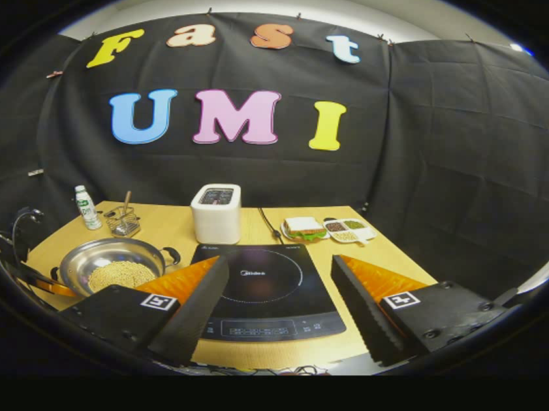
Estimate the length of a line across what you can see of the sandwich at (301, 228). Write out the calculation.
True size ≈ 12.2 cm
Edges: (283, 228), (324, 228)
Size in the image = 324 - 283 = 41 px
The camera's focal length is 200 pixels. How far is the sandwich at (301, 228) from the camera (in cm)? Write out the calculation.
Distance from the camera = focal length · true size / size in the image = 200 · 12.2 / 41 = 59.5 cm
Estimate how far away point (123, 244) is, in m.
0.38
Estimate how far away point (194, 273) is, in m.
0.11
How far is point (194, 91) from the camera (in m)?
0.70
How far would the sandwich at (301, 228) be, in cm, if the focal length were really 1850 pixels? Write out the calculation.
Distance from the camera = focal length · true size / size in the image = 1850 · 12.2 / 41 = 550.5 cm
